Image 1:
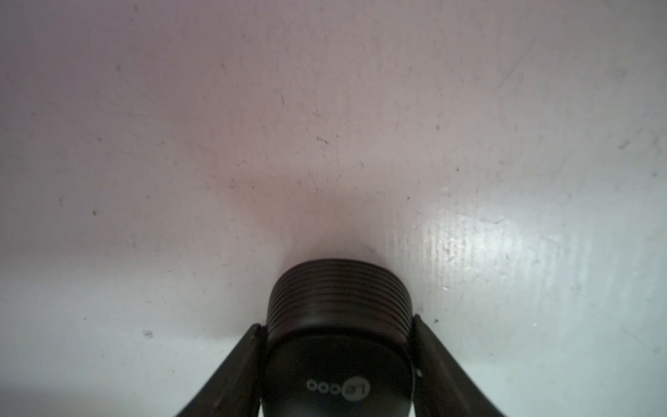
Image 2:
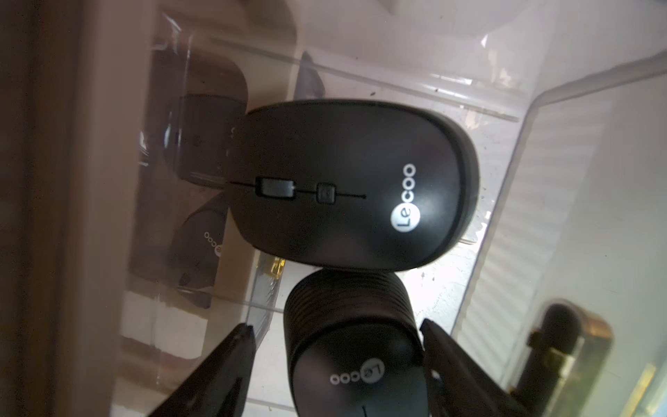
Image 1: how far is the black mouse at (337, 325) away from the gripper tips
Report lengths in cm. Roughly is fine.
About 2 centimetres
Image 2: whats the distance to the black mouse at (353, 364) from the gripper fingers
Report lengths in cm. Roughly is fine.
About 1 centimetre
